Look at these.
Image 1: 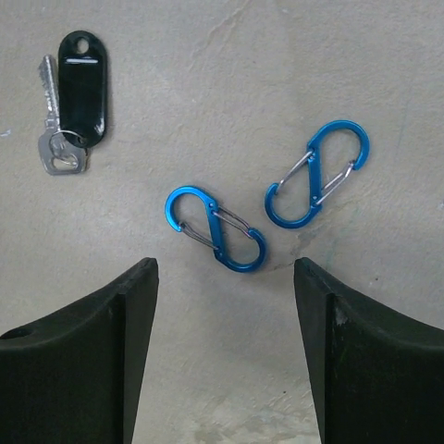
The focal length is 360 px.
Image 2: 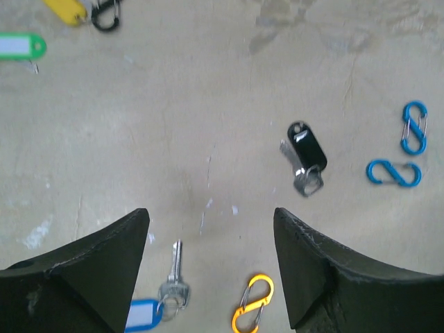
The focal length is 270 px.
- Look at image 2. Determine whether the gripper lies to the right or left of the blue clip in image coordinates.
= left
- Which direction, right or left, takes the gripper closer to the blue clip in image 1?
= right
